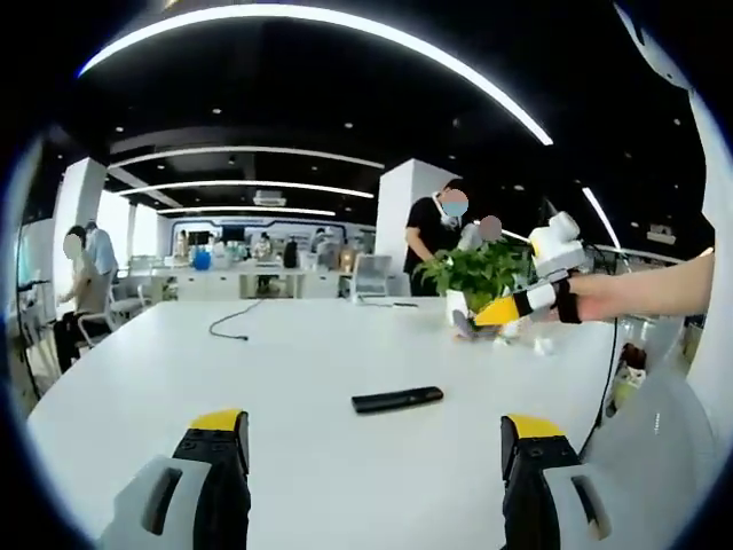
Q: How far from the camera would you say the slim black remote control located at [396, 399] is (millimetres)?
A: 345 mm
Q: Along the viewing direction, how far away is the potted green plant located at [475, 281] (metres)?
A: 0.752 m
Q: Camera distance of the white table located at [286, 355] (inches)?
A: 19.3 in
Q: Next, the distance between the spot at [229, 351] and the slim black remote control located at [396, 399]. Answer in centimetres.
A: 38.5 cm
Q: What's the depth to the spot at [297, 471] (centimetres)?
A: 19.7 cm
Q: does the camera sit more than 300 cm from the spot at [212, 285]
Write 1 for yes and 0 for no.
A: 0
